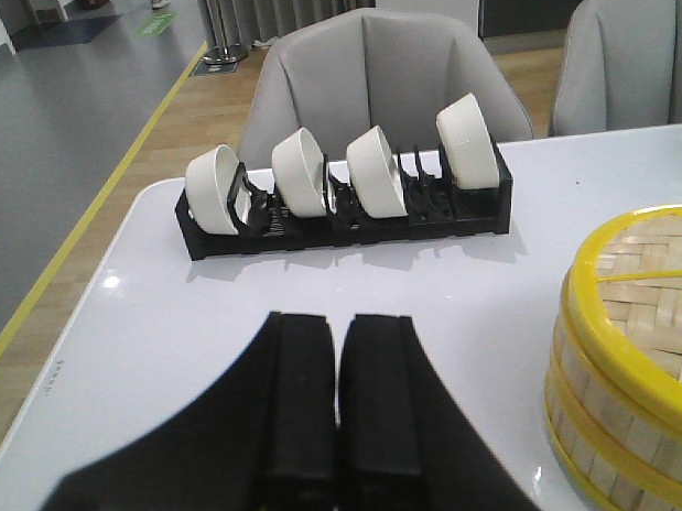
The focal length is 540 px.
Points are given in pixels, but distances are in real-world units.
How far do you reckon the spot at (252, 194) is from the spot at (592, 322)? ~49.3cm
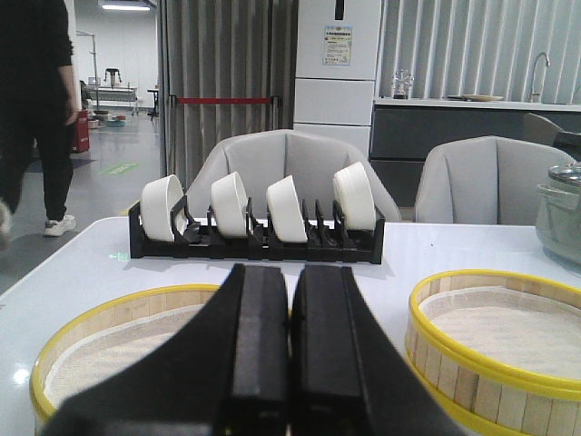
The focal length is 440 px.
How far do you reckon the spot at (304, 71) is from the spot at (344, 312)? ~338.4cm
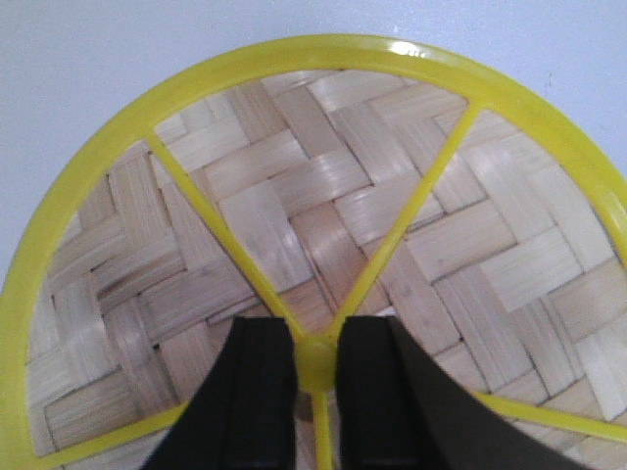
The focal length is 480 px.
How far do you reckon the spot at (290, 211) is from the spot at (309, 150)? ~2.1cm
